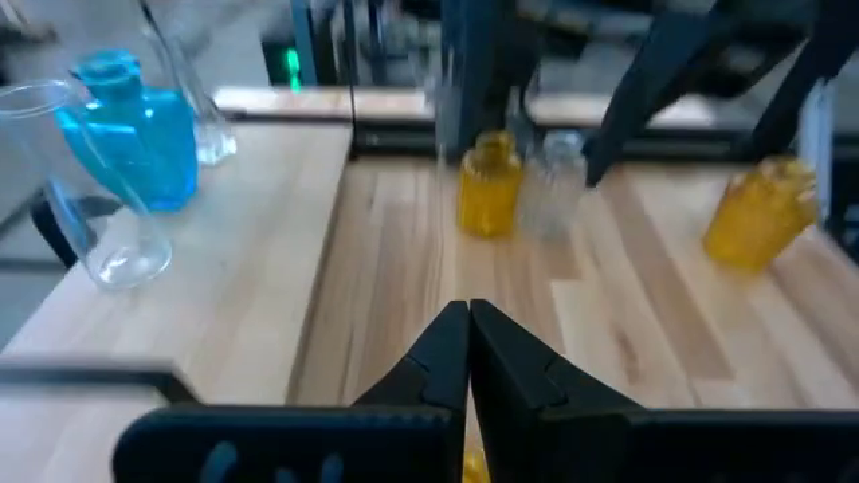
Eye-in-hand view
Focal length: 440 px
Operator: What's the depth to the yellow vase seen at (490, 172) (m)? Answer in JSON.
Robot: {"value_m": 0.411}
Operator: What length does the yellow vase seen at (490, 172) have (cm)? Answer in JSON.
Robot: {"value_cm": 10.6}
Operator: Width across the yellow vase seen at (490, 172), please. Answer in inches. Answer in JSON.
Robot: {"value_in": 2.3}
